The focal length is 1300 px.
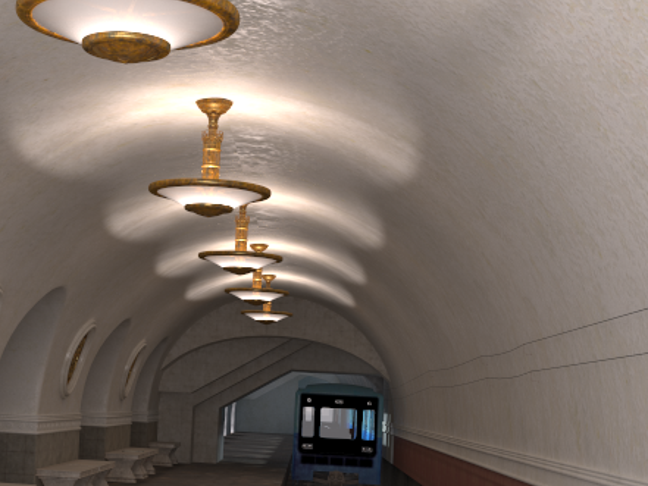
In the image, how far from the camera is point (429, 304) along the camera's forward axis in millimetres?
16369

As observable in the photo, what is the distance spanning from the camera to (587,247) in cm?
805

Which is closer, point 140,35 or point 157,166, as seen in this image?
point 140,35

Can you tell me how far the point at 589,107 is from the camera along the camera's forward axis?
6.52m

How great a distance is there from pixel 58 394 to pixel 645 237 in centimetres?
1282

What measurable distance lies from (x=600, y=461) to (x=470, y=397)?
22.2 feet

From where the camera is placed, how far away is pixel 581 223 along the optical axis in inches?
312

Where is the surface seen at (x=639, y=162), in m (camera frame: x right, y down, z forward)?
(1.47, -0.37, 6.38)

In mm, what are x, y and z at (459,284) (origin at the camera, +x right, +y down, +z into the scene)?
(1342, 419, 13348)

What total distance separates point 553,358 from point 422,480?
12.6m

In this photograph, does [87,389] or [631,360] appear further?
[87,389]

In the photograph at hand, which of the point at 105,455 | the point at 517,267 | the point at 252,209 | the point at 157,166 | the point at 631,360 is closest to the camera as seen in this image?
the point at 631,360

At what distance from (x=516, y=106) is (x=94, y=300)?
11545mm

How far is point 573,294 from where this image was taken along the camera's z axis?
8.92 m

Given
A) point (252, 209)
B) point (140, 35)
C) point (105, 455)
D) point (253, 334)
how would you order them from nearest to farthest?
1. point (140, 35)
2. point (252, 209)
3. point (105, 455)
4. point (253, 334)

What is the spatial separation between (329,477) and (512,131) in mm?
24711

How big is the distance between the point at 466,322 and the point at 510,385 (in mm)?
1685

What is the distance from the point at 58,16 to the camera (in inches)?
223

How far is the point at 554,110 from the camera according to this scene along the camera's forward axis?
7.00 metres

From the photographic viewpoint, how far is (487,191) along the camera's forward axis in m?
9.57

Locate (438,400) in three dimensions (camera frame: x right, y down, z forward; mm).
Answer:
(1695, 2353, 19726)

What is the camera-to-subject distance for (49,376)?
17418 mm

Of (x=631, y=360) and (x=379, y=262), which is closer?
(x=631, y=360)
